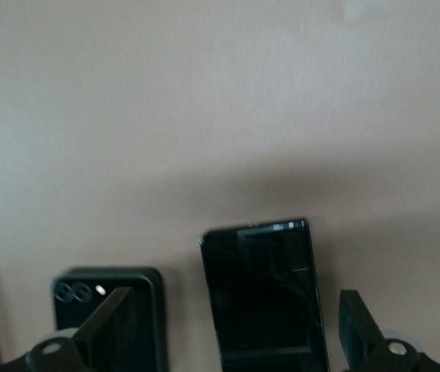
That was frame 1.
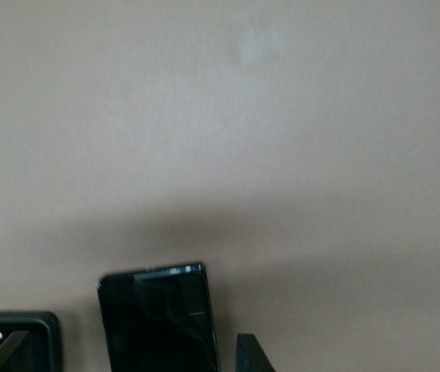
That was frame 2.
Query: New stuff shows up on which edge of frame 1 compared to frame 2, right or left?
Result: Left
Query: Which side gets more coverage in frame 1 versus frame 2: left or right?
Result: Left
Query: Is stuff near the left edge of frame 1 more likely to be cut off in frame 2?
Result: Yes
